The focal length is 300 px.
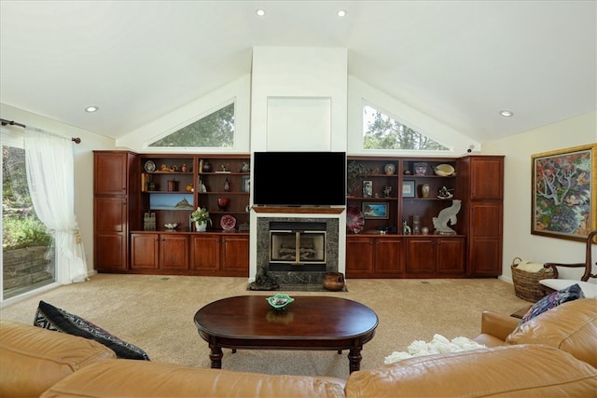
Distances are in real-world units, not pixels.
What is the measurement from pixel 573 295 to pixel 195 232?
498cm

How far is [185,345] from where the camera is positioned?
8.97 feet

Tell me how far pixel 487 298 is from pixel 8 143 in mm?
6734

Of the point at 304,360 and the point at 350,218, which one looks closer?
the point at 304,360

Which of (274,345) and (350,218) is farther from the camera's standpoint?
(350,218)

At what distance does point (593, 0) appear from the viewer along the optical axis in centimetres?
258

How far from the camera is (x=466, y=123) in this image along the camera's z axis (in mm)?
5242

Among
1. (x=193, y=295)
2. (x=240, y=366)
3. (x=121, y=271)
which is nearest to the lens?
(x=240, y=366)

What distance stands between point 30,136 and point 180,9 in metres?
2.71

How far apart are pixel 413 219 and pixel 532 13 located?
3503mm

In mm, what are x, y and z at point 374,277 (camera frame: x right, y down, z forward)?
(1317, 1357, 5113)

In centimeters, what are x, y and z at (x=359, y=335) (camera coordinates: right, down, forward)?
(42, 95, 205)

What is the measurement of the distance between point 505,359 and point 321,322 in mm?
1655

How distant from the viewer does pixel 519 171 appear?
481 cm

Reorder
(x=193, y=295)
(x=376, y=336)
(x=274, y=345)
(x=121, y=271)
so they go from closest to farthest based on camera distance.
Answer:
(x=274, y=345)
(x=376, y=336)
(x=193, y=295)
(x=121, y=271)

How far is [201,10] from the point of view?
354 cm

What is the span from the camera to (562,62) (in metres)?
3.25

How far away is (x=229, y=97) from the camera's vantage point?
5.74m

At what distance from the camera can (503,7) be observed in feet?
9.68

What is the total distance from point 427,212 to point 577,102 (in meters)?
2.70

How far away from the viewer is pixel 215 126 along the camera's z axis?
577 centimetres

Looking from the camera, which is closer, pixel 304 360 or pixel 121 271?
pixel 304 360

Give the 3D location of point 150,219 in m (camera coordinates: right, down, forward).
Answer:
(-2.81, 0.39, 5.61)
